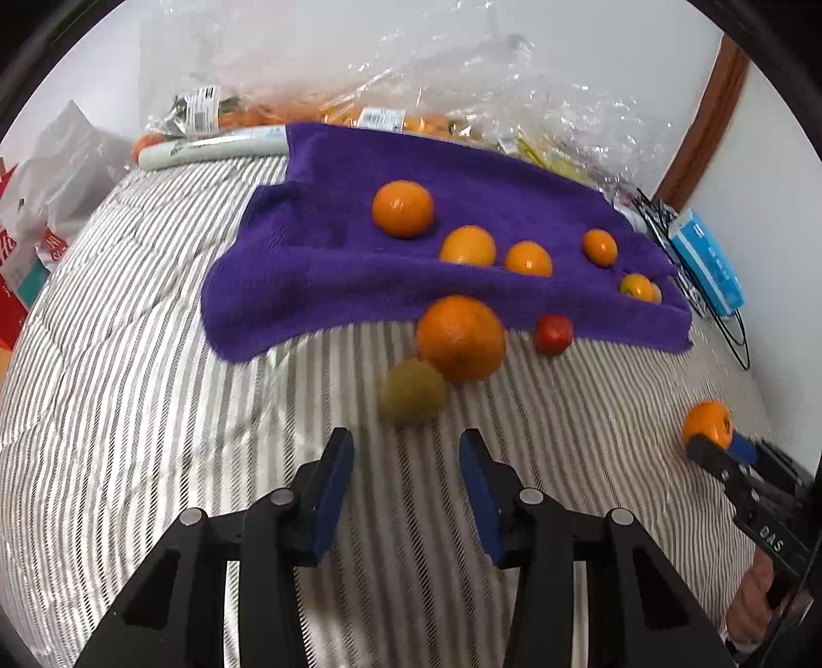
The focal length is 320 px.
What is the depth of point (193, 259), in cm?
16.6
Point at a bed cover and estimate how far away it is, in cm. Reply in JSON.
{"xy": [144, 413], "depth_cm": 11.0}
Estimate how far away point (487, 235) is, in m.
0.176
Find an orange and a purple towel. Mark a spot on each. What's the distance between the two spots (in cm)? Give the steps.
Orange: pixel (461, 337), depth ≈ 13.2 cm
Purple towel: pixel (309, 263), depth ≈ 12.7 cm
Difference across the image ≈ 7.2 cm
Depth difference = 13.2 − 12.7 = 0.5 cm
Total distance = √(difference across the image² + depth difference²) = √(7.2² + 0.5²) = 7.2 cm
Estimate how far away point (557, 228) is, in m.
0.266
